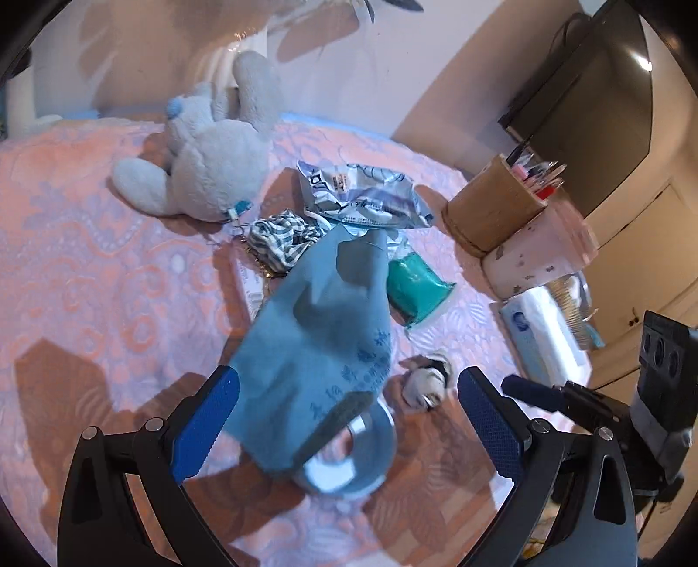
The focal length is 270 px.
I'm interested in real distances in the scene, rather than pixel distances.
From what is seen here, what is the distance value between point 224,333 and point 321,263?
7.0 cm

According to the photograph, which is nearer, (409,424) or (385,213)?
(409,424)

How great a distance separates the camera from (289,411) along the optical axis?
0.12 metres

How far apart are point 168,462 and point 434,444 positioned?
0.17m

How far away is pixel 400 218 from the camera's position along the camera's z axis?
8.62 inches

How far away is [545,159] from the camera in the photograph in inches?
16.34

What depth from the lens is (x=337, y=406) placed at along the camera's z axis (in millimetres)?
128

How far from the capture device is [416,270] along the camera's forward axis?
199mm

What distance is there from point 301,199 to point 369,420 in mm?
184

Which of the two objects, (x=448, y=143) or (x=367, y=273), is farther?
(x=448, y=143)

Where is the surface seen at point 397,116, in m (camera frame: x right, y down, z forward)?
(0.088, -0.302, 0.389)

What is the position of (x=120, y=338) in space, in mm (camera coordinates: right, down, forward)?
(-126, 27, 108)

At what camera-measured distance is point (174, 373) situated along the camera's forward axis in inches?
4.62

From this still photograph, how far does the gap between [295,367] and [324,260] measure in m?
0.06

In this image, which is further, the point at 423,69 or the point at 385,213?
the point at 423,69

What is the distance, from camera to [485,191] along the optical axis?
10.71 inches

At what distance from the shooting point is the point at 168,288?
13.7 centimetres
